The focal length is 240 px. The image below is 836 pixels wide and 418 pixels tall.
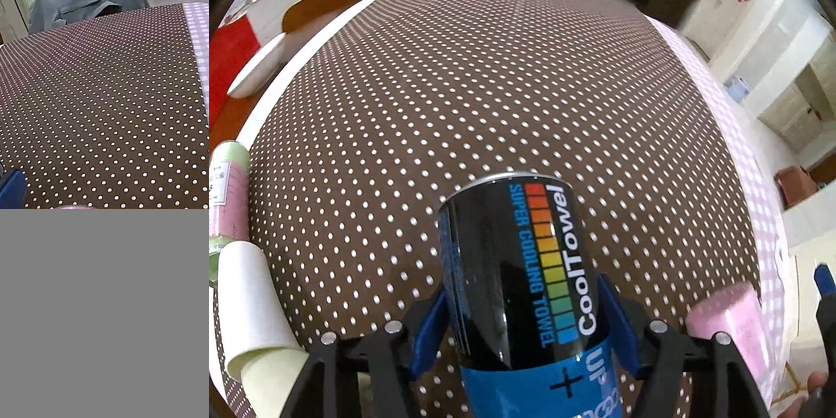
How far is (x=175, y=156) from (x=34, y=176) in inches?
6.27

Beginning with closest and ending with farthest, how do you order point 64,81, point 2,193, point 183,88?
point 2,193 → point 183,88 → point 64,81

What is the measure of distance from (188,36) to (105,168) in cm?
29.8

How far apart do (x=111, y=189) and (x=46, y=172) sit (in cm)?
8.3

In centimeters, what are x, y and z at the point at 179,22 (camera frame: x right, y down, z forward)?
(15.8, -17.6, 47.0)

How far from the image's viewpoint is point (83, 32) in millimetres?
594

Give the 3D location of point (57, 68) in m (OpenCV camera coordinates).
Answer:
(-0.092, -0.070, 0.464)

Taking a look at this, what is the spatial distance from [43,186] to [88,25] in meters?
0.485

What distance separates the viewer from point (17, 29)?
236.4 cm

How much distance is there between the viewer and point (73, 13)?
89.3 centimetres

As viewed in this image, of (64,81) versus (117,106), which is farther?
(64,81)

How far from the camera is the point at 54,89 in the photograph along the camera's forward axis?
0.402m

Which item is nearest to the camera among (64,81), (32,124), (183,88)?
(183,88)

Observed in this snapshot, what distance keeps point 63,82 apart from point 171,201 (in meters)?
0.289

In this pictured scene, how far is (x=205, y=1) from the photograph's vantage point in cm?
264.5

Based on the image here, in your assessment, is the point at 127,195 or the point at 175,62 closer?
the point at 127,195

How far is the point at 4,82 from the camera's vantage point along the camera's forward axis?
0.502m

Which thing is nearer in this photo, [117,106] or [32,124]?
[117,106]

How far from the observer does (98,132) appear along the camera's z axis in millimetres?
286

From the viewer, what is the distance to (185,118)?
10.13 inches

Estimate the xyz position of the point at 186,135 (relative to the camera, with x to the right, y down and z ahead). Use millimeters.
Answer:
(85, 33, 238)

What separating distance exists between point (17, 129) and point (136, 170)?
0.669ft

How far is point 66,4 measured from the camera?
35.49 inches
